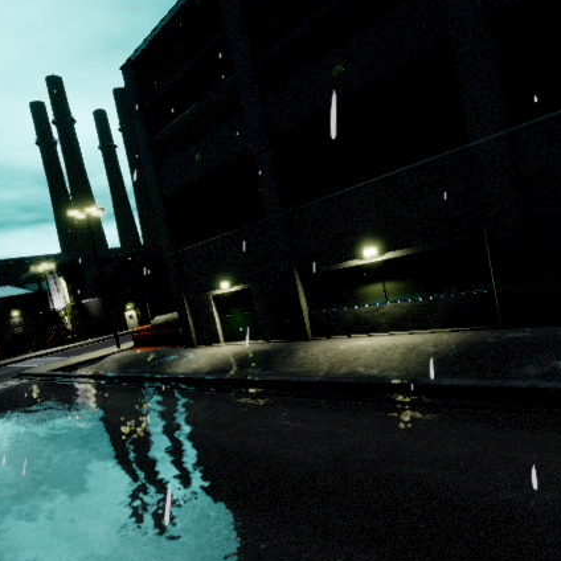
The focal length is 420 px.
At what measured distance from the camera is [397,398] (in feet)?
26.3

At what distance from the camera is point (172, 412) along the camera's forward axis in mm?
10632

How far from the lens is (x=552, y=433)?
5649 mm

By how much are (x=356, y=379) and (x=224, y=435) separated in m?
3.11

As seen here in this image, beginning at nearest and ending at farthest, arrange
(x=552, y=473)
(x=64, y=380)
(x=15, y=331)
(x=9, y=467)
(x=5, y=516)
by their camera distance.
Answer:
(x=552, y=473)
(x=5, y=516)
(x=9, y=467)
(x=64, y=380)
(x=15, y=331)

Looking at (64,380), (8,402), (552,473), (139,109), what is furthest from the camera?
(139,109)

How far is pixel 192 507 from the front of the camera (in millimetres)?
5511

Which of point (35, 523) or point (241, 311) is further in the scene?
point (241, 311)

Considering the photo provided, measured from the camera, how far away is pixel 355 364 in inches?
478

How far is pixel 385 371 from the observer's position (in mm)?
11140

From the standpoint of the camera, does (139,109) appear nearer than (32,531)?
No

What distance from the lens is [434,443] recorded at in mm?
6004

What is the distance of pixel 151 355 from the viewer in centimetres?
2354

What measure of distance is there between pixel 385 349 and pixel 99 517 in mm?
8918

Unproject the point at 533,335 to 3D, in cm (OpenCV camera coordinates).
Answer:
(620, 141, 1050)

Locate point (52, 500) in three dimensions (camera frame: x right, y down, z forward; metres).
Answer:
(-3.79, 3.67, 6.62)

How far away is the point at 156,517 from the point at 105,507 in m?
1.15

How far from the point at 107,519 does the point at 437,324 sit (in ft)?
35.6

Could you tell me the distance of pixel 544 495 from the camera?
14.3ft

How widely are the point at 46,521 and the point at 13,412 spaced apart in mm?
11422

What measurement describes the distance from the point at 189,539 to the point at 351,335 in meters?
11.5

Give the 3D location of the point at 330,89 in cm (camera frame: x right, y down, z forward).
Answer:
(163, -632, 1485)
